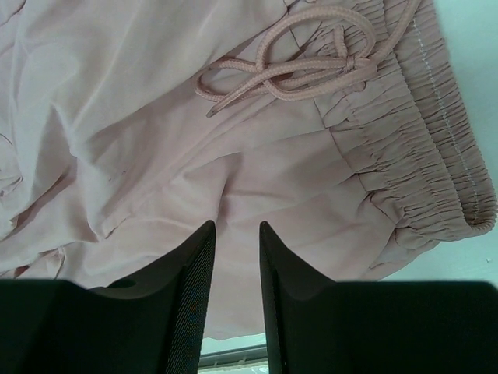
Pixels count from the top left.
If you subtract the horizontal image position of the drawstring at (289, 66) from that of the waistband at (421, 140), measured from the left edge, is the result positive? yes
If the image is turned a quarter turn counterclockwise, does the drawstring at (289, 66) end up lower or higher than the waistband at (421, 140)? lower
